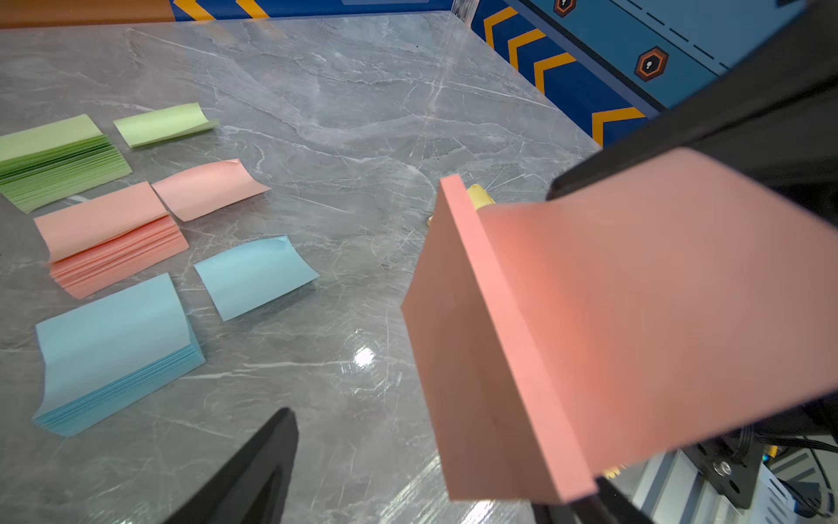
(1) Because of the blue page at (260, 270), which side of the frame is the risky lane, right or left?
Solution: left
(2) If the camera had to face the pink page at (205, 188) squarely, which way would it rotate, right or left?
Solution: left
(3) If you crop this photo a little at a time from the bottom edge, which of the blue page at (260, 270) or the pink page at (205, 188) gets cut off first?
Solution: the blue page
(4) To push the pink page at (205, 188) away from the gripper, which side of it should your hand go on, right or left, as seen from the camera?
Solution: right
(5) If a hand at the photo's centre reaches for the green page at (179, 121), does it go right or left?
Solution: left
